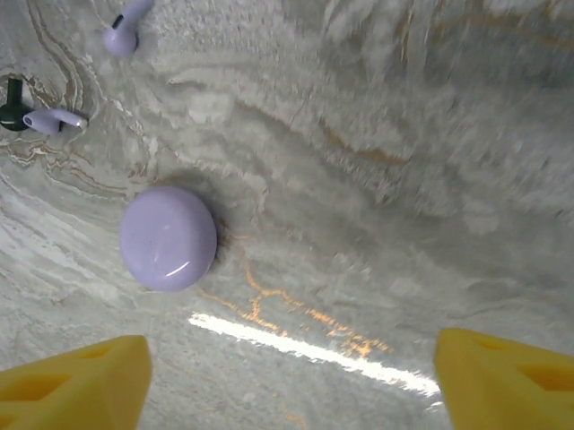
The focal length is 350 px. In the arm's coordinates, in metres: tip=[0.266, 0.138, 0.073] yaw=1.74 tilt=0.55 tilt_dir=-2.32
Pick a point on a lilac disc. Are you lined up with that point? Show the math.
Lilac disc: pixel (169, 238)
Where the gripper would land: (340, 296)
Offset right in the image ≈ -0.070 m
Offset up in the image ≈ 0.025 m
Image right, in the arm's axes = (cos(yaw), sin(yaw)) = (cos(1.74), sin(1.74)) = (-0.168, 0.986)
Image up, in the arm's axes = (-sin(yaw), cos(yaw)) = (-0.986, -0.168)
Move = offset right × image right + offset up × image up = -0.070 × (-0.168, 0.986) + 0.025 × (-0.986, -0.168) = (-0.013, -0.073) m
Target = tip + move = (0.266, 0.138) + (-0.013, -0.073) = (0.253, 0.065) m
Length of the move = √((-0.013)² + (-0.073)²) = 0.074 m
Lined up (within 0.02 m)? 0.074 ≥ 0.02, so no
